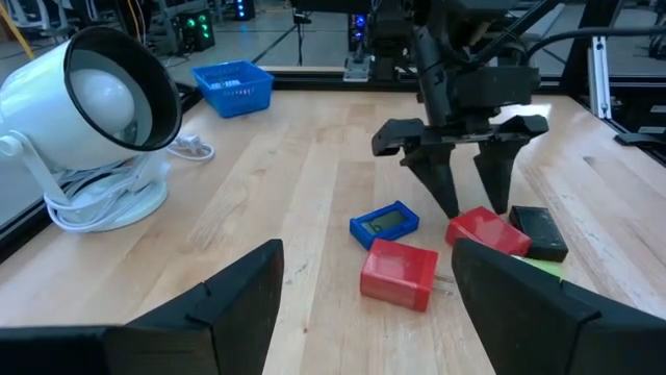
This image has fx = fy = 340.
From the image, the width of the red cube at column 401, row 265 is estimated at 2.1 inches.
